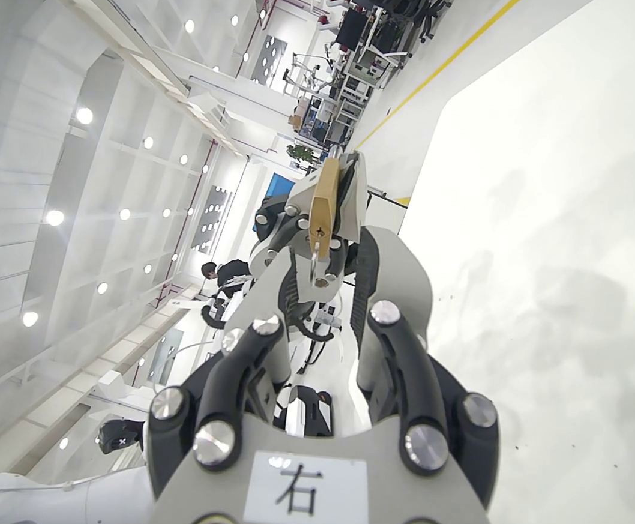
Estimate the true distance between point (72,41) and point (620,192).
475 cm
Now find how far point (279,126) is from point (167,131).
223 cm
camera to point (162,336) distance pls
622 cm
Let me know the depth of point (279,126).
549 cm
